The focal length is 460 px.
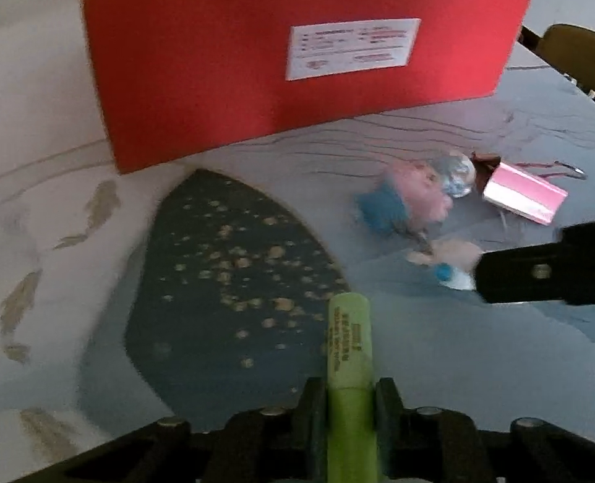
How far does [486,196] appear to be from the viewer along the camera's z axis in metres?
0.232

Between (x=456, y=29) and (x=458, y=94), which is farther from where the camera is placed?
(x=458, y=94)

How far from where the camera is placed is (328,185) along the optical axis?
0.832ft

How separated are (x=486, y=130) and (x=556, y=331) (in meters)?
0.162

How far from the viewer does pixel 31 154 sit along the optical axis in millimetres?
268

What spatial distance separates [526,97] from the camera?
1.126ft

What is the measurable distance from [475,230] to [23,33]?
19.01 inches

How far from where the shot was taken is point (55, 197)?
0.794 ft

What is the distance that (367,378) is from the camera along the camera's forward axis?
137 mm

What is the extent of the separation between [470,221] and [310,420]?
0.570 ft

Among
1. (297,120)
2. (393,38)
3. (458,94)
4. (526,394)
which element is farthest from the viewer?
(458,94)

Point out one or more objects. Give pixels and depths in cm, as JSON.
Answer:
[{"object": "patterned table", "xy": [13, 175], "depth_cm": 25.5}, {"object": "pink binder clip", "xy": [524, 196], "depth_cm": 22.9}, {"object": "pink figurine", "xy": [415, 193], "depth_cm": 21.6}, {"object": "green highlighter", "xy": [350, 361], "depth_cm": 14.0}, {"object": "open red box", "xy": [291, 64], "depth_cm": 24.2}]

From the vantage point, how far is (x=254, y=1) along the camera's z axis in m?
0.202

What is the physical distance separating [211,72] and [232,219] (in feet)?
0.253

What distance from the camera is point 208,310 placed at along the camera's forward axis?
0.653 ft

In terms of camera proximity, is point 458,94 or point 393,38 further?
point 458,94

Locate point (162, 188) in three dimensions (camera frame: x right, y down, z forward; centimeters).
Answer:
(-7.4, -3.0, 24.8)

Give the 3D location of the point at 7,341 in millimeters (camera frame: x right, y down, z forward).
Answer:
(-138, 43, 183)
